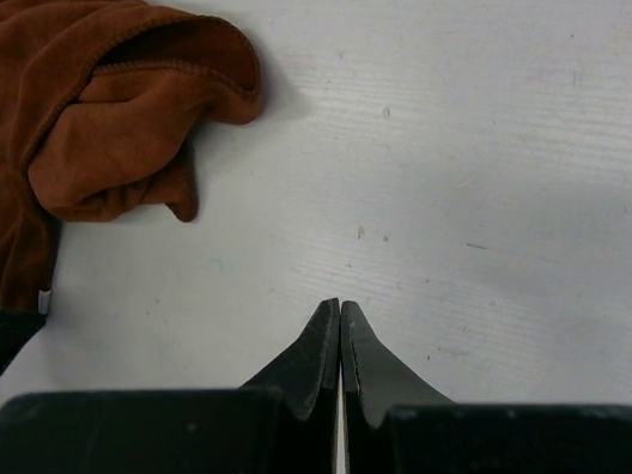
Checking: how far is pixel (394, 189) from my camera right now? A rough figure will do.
Approx. 10 in.

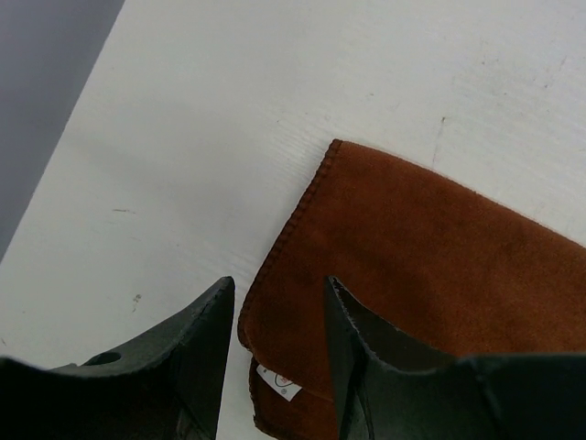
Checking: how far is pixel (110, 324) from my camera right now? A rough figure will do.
Approx. 8 in.

